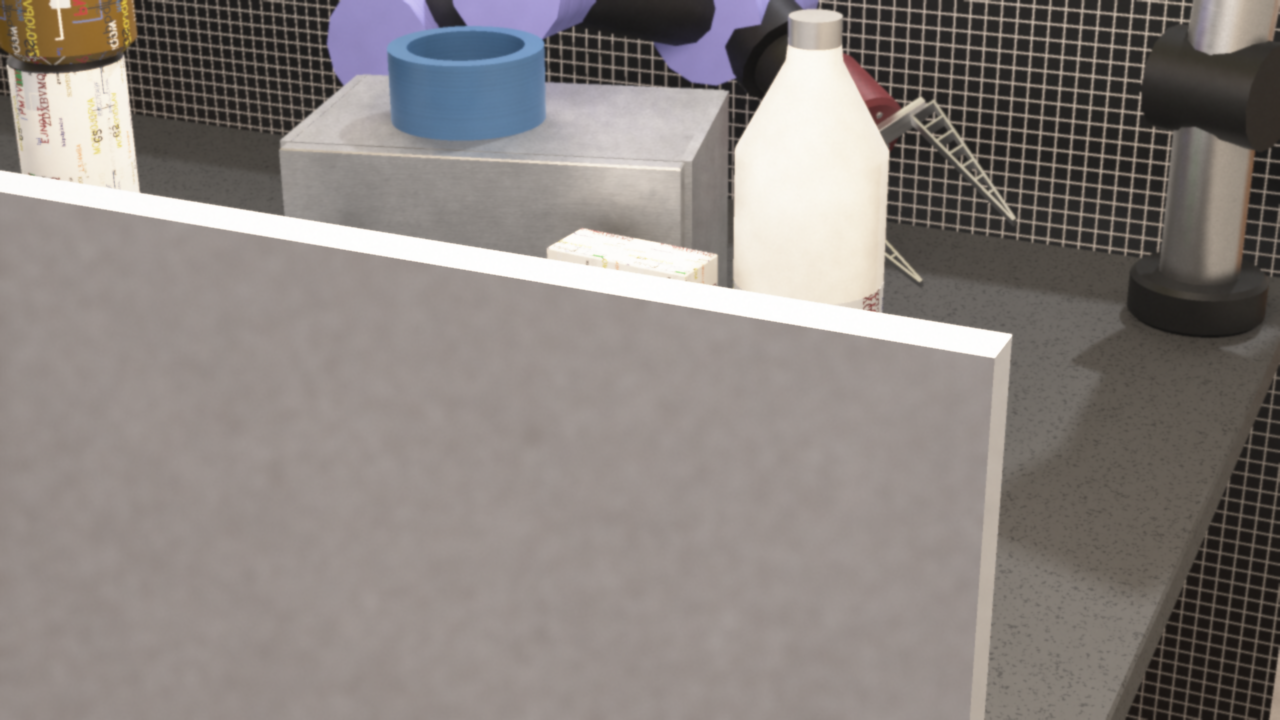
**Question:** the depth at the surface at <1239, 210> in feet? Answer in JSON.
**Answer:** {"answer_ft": 5}

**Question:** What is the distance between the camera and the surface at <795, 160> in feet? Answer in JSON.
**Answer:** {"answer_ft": 4}

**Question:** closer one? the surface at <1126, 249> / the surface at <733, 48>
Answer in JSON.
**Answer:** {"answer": "surface at <733, 48>"}

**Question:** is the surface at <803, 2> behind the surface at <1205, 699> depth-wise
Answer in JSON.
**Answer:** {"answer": false}

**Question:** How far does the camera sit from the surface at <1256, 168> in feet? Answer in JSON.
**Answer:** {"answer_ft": 6}

